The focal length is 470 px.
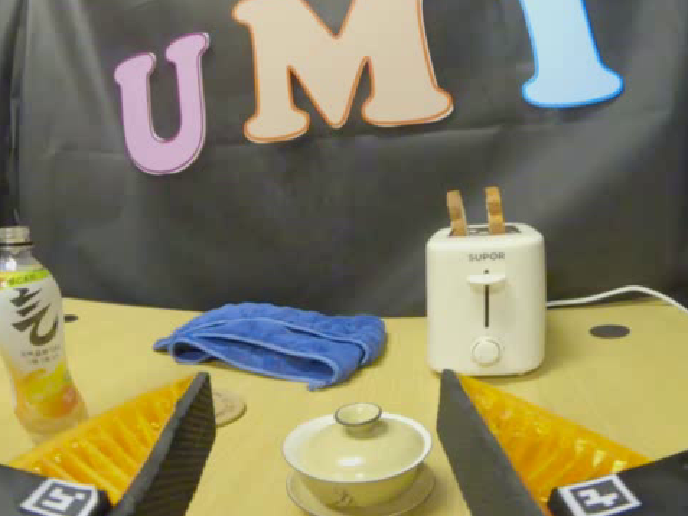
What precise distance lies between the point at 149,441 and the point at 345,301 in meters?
0.76

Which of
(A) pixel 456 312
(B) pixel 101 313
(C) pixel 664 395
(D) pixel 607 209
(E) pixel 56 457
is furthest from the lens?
(B) pixel 101 313

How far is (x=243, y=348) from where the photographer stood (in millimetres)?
562

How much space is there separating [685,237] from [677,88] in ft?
0.87

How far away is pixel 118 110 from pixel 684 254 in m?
1.15

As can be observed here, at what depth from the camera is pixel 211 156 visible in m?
0.87

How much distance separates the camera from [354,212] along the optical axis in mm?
825

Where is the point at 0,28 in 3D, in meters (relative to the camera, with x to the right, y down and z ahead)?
(-0.907, -0.642, 0.829)

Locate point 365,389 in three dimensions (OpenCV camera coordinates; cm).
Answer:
(2.4, 16.6, 49.7)

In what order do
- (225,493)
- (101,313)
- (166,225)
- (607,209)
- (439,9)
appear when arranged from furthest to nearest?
(166,225), (101,313), (439,9), (607,209), (225,493)

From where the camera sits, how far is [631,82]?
0.60 meters

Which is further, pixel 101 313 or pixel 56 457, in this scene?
pixel 101 313

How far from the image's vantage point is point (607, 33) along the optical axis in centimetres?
60.8

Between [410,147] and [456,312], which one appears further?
[410,147]

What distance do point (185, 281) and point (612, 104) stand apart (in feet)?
2.88

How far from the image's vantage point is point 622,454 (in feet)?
0.29

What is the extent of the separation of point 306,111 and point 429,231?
0.33 metres

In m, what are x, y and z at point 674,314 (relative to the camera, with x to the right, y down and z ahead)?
(0.499, 0.119, 0.578)

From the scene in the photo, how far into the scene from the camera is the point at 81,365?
53.7 cm

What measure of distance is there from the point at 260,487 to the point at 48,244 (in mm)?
957

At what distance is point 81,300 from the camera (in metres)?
0.94

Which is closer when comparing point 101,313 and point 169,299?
point 101,313

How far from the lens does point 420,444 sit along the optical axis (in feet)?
0.85
